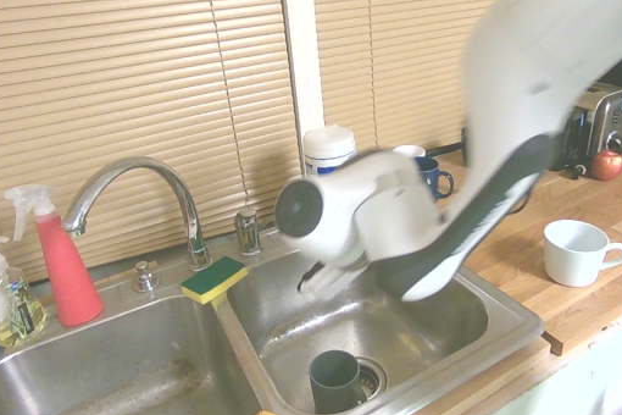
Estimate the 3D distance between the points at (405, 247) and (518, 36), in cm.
23.7
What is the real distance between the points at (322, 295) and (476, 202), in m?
0.345
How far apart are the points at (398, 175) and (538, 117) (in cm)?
18.2
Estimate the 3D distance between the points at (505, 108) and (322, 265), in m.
0.365
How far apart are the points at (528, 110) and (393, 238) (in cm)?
19.7
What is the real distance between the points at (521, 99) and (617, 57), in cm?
8.0
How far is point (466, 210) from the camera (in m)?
0.459
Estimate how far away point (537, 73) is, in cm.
39.6
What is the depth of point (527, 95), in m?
0.405
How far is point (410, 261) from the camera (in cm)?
50.2
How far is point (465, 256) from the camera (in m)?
0.513
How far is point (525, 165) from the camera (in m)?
0.422
